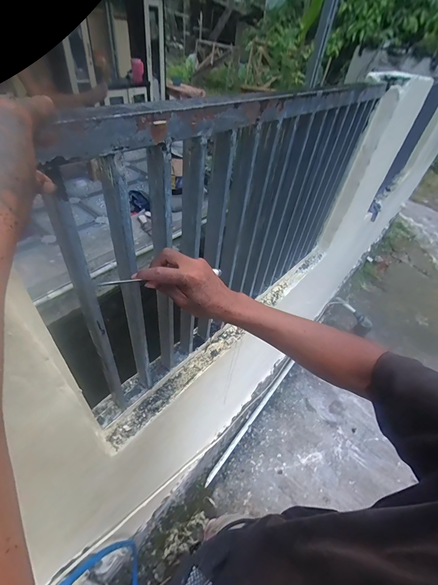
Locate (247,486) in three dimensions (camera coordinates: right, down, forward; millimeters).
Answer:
(167, 1145, 1621)

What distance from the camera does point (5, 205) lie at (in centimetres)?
15.2

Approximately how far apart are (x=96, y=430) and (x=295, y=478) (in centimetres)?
160.9

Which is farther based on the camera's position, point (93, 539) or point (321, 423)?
point (321, 423)

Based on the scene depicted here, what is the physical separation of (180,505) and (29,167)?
176.4 cm

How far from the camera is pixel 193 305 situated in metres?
0.39

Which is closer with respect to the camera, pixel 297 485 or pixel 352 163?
pixel 352 163

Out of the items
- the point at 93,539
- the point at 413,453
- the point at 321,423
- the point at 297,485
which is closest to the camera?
the point at 413,453

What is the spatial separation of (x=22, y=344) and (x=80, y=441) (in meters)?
0.25

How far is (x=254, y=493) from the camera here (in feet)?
5.27

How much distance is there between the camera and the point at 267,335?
41.9cm

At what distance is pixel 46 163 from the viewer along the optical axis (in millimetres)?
241

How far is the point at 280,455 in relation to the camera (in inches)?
69.15

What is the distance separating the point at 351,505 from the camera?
65.30 inches

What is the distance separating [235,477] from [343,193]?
1.64m

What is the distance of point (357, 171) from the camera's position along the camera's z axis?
3.191 ft

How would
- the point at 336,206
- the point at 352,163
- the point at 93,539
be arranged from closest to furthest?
the point at 93,539 → the point at 352,163 → the point at 336,206

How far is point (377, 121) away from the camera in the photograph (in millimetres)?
878

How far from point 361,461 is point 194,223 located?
2.09 m

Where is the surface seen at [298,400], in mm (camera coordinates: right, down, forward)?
(584, 791, 2018)

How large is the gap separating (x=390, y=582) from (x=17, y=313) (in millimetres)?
364

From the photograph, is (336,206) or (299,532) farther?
(336,206)

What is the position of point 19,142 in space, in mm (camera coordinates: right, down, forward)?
(-124, -94, 171)
